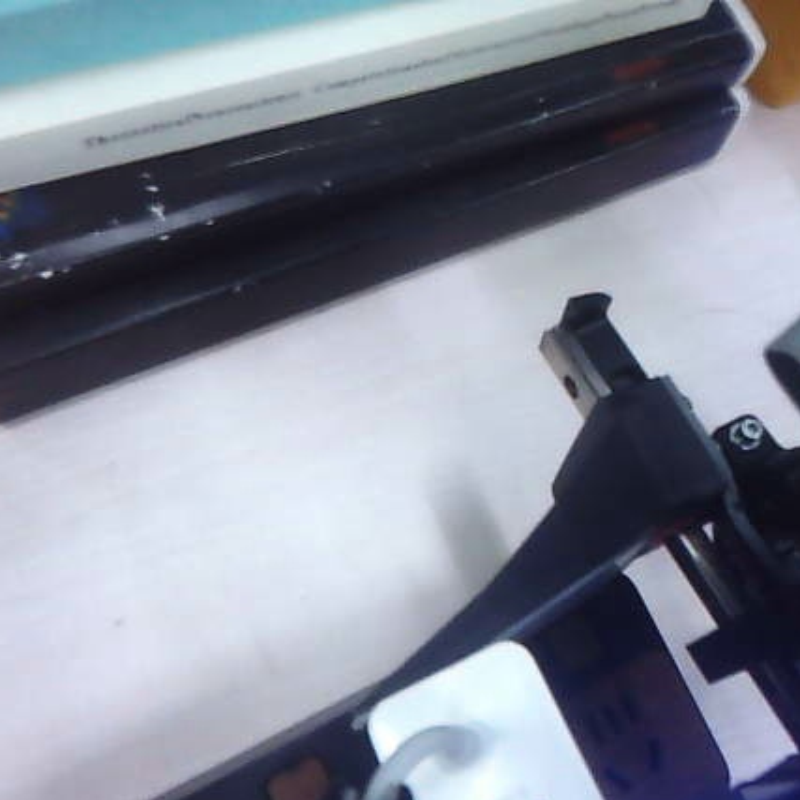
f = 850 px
**Question:** With zero at the image's left edge, would a horizontal ruler reading at the strip located at (641, 722) exceed one at the charger located at (493, 787)?
**Answer:** yes

**Question:** If the strip located at (641, 722) were moved halfway toward the charger located at (493, 787), would it then be left of the charger located at (493, 787) in the camera's view?
**Answer:** no

**Question:** Someone says the strip located at (641, 722) is farther from the camera than the charger located at (493, 787). Are they right?
**Answer:** yes

**Question:** Suppose scene points in front of the lens get negative z values. Which object's z is the minimum of the two, the strip located at (641, 722) or the charger located at (493, 787)?
**Answer:** the strip

